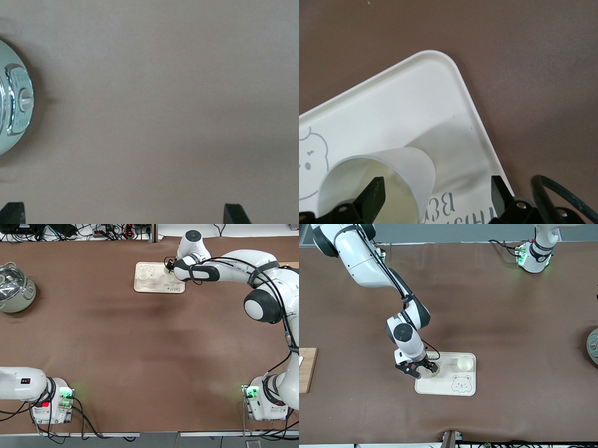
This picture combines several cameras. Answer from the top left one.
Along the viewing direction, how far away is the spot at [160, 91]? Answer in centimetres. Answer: 64.7cm.
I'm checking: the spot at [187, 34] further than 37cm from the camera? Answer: Yes.
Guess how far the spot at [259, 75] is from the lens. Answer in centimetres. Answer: 63.8cm.
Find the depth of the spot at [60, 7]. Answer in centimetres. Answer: 63.0cm.
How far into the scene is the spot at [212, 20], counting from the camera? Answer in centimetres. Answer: 62.7cm.
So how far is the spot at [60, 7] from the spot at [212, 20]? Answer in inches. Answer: 11.4in.
